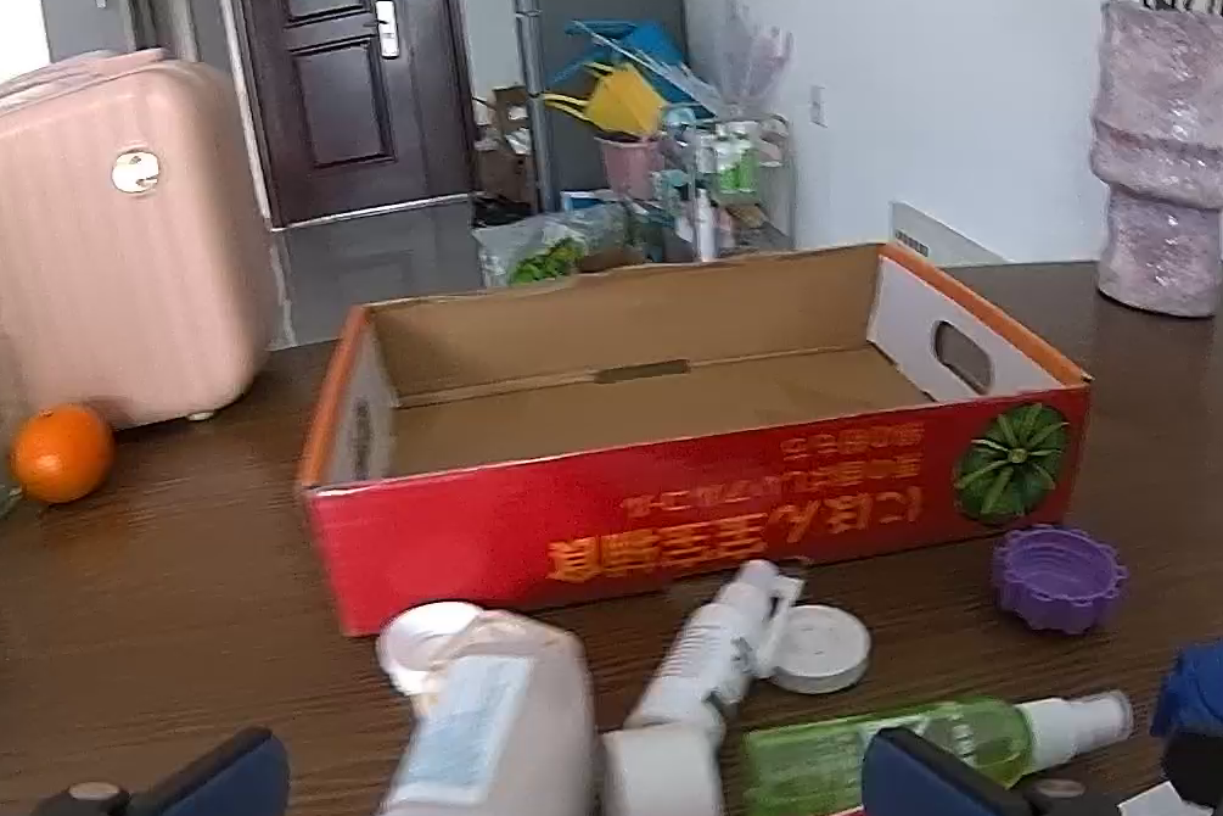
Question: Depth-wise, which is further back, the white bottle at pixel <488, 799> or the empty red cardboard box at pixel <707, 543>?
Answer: the empty red cardboard box

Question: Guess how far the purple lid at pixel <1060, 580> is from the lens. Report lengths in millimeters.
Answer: approximately 316 mm

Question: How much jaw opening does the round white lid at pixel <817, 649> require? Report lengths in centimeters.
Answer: approximately 3.4 cm

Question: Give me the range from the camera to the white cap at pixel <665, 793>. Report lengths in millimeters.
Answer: approximately 227 mm

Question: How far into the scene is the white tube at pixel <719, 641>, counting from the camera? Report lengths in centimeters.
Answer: approximately 30.0 cm

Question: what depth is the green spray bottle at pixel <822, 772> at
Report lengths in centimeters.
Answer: approximately 24.4 cm

